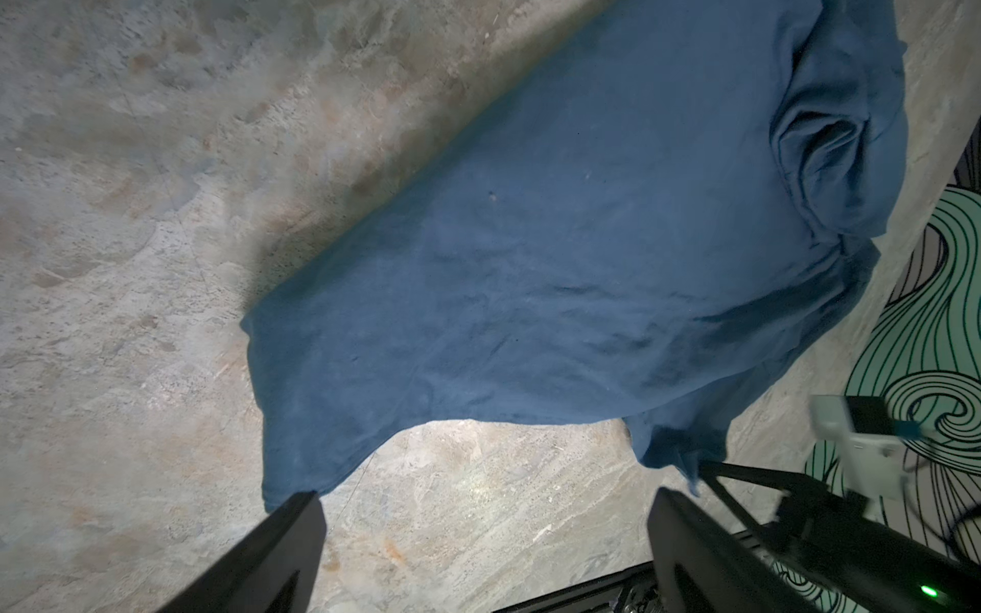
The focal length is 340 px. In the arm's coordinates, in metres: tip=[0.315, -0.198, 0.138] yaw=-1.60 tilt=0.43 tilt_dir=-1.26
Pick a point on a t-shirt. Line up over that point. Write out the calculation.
T-shirt: pixel (557, 254)
Going straight down, the gripper lands at: (404, 341)
Error right in the image: about 0.100 m
Error up in the image: about 0.039 m
Image right, in the arm's axes = (cos(yaw), sin(yaw)) = (cos(-1.60), sin(-1.60)) = (-0.029, -1.000)
Image up, in the arm's axes = (-sin(yaw), cos(yaw)) = (1.000, -0.029)
Move = error right * image right + error up * image up = 0.100 * (-0.029, -1.000) + 0.039 * (1.000, -0.029) = (0.036, -0.101) m
New position = tip + move = (0.315, -0.198) + (0.036, -0.101) = (0.351, -0.299) m
Distance to move = sqrt(0.036^2 + (-0.101)^2) = 0.107 m
Lined up already (within 0.02 m)? 0.107 >= 0.02, so no
